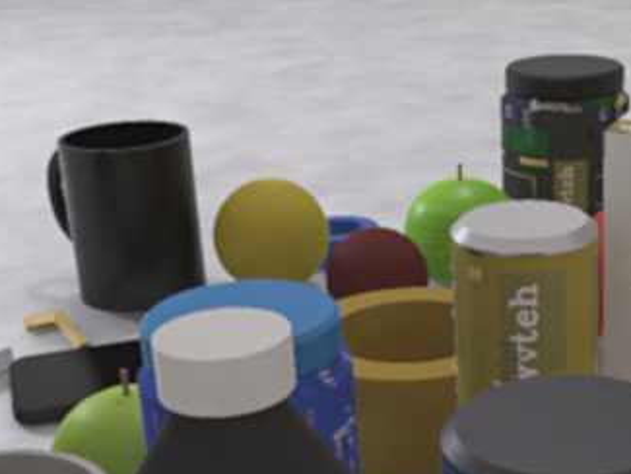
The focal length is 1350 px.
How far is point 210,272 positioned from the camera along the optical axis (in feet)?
2.804

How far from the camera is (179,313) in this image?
0.458 meters

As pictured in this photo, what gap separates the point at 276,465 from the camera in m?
0.291

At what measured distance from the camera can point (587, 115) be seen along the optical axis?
0.786m

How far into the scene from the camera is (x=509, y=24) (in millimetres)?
1667

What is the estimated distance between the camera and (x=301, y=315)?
44.8cm
